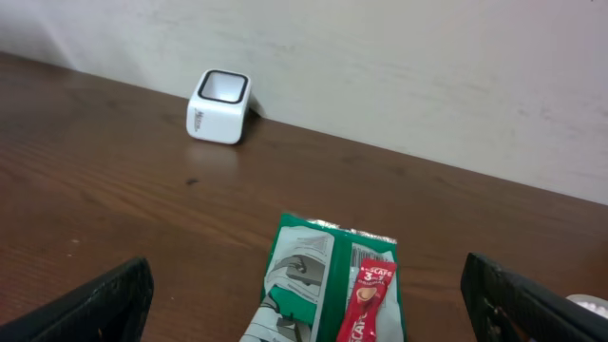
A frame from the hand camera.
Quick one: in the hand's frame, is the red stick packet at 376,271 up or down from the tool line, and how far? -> 5.4 in down
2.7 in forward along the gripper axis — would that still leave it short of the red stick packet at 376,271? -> Yes
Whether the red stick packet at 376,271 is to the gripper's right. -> Yes
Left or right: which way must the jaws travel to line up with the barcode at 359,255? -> Right
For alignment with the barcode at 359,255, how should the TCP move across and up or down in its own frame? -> 2.4 in right and 5.7 in down
